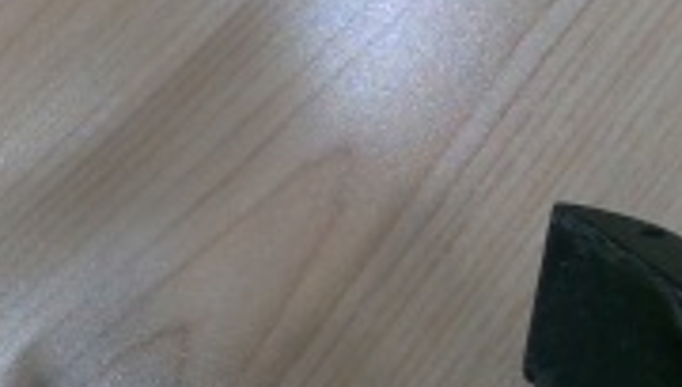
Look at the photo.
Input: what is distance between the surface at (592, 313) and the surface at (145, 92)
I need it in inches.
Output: 3.0 in
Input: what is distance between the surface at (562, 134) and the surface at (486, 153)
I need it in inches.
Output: 0.5 in
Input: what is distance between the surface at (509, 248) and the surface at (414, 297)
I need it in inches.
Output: 0.7 in
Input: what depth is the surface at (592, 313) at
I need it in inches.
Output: 3.8 in
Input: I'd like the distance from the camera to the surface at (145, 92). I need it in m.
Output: 0.135 m
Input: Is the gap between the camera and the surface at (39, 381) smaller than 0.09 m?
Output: No
